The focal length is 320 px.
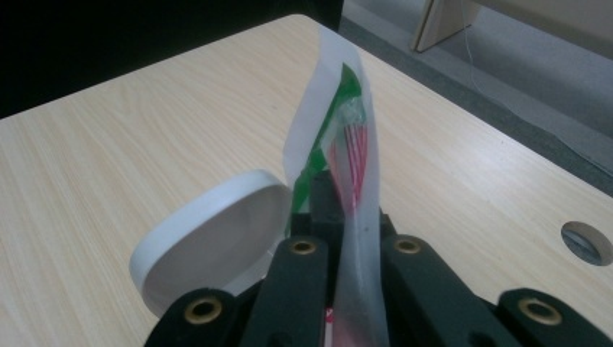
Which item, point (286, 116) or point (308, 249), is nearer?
point (308, 249)

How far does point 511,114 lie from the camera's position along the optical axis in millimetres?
1459

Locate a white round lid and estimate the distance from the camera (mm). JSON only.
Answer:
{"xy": [208, 245], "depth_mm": 129}

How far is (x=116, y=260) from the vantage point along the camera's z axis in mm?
283

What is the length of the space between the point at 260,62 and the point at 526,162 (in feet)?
1.271

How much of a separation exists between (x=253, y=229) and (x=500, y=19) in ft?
8.227

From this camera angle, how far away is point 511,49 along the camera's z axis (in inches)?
71.29

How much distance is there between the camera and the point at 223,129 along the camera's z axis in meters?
0.391

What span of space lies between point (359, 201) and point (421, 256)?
0.068 ft

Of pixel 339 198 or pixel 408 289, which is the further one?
pixel 339 198

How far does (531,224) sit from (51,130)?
555 mm

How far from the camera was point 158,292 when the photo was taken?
0.121 metres

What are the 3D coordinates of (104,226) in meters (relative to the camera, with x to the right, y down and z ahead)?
(-0.195, 0.051, 0.303)

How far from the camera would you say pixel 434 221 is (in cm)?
32.6

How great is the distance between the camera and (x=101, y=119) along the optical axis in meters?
0.388

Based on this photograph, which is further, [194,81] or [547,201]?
[194,81]

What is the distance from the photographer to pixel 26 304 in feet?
0.846

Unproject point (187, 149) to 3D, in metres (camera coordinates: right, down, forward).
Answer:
(-0.138, -0.028, 0.366)
